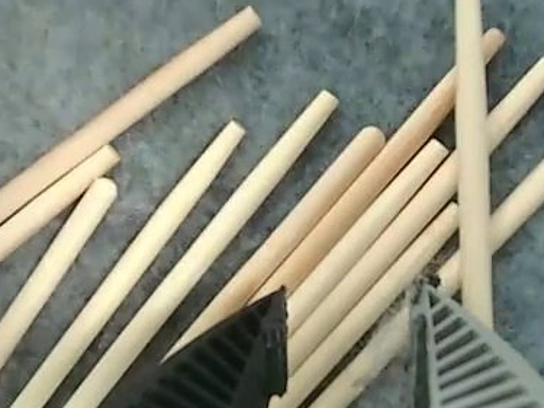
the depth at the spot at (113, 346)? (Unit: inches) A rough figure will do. 6 in
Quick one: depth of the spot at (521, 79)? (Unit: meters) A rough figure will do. 0.13 m
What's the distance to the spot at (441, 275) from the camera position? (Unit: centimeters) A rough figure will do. 13 cm
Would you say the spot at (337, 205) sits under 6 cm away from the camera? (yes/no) no
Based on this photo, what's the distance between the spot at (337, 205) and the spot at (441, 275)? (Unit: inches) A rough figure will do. 1 in
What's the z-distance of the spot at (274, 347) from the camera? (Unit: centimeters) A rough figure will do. 12 cm
